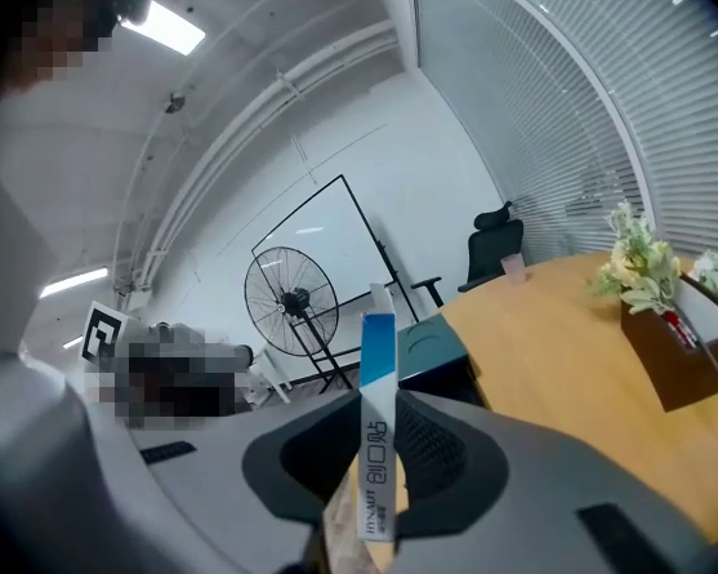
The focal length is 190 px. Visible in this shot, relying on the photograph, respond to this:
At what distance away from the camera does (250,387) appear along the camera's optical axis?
2.56 metres

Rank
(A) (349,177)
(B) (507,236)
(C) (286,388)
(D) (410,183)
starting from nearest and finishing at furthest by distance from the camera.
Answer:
(B) (507,236)
(D) (410,183)
(A) (349,177)
(C) (286,388)

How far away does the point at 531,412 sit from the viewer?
191 millimetres

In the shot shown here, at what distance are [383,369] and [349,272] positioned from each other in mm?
1421

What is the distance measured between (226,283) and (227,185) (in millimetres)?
1313

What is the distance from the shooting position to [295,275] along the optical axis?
133.1cm

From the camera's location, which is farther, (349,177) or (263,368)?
(263,368)

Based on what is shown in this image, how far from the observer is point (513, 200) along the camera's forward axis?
3.232 ft

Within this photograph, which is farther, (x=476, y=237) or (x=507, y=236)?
(x=476, y=237)

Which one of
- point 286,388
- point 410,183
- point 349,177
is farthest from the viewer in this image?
point 286,388

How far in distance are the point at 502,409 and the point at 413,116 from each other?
2023 mm

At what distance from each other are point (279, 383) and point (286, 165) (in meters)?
2.83

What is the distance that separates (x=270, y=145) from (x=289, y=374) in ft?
9.49

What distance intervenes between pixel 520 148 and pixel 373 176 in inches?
46.34

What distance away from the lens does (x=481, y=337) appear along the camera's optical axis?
431mm

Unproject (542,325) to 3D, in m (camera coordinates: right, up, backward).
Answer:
(0.414, -0.084, -0.329)

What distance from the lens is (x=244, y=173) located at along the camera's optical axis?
6.728ft

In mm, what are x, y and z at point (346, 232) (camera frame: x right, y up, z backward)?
(-99, 406, -1444)

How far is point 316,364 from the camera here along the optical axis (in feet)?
6.62

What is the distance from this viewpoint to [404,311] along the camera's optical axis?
177.5 centimetres

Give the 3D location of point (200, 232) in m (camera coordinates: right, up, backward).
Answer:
(-2.396, 0.829, -2.506)

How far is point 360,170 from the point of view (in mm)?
1637

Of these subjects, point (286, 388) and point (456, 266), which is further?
point (286, 388)
